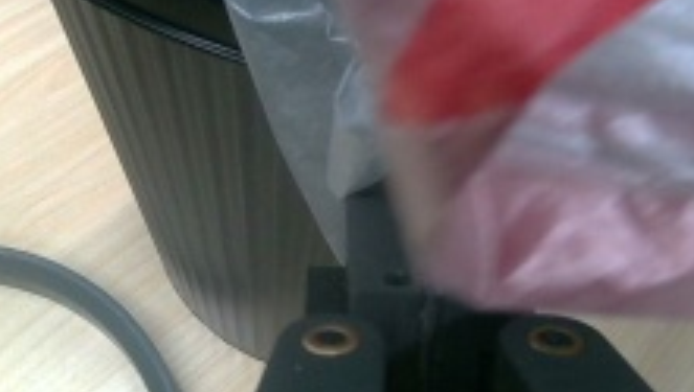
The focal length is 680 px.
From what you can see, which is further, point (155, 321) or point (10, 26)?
point (10, 26)

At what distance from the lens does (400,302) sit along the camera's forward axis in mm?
82

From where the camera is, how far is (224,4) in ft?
0.339

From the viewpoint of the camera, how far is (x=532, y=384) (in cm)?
6.7

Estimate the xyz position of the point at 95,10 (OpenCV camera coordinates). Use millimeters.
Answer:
(-58, -43, 154)

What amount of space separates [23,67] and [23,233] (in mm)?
117

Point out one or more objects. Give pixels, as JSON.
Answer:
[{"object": "red-banded hem", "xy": [551, 17]}]

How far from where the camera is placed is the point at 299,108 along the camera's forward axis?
0.107 metres

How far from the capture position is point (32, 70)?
0.414 meters

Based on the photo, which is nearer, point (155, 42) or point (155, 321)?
point (155, 42)

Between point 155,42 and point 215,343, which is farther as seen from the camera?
point 215,343

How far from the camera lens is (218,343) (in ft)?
1.130

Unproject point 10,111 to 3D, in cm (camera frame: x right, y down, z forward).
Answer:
(-19.9, -5.0, 39.7)

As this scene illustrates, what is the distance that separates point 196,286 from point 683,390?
0.264m

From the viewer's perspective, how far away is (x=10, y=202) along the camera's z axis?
0.368m

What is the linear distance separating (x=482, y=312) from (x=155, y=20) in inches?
3.40

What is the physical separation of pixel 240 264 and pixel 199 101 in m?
0.090

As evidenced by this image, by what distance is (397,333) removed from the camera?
0.082 metres
